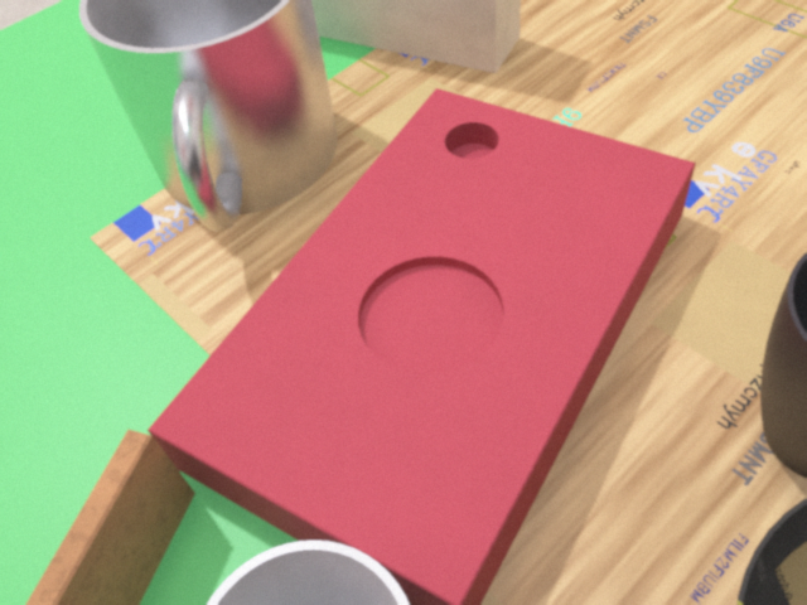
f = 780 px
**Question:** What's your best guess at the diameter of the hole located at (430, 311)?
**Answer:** Roughly 0.045 m

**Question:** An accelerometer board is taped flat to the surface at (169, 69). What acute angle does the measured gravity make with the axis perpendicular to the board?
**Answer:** Roughly 90 degrees

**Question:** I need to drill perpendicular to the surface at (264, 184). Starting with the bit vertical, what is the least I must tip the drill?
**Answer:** Roughly 88 degrees

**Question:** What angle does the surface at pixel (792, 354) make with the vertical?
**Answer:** Roughly 2 degrees

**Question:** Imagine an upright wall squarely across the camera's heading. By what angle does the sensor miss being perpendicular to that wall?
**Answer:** Roughly 38 degrees

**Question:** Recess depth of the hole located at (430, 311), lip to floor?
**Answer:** Roughly 0.004 m

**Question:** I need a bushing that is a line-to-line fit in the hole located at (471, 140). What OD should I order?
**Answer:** Roughly 0.020 m

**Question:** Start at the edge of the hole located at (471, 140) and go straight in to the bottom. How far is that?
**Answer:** Roughly 0.011 m

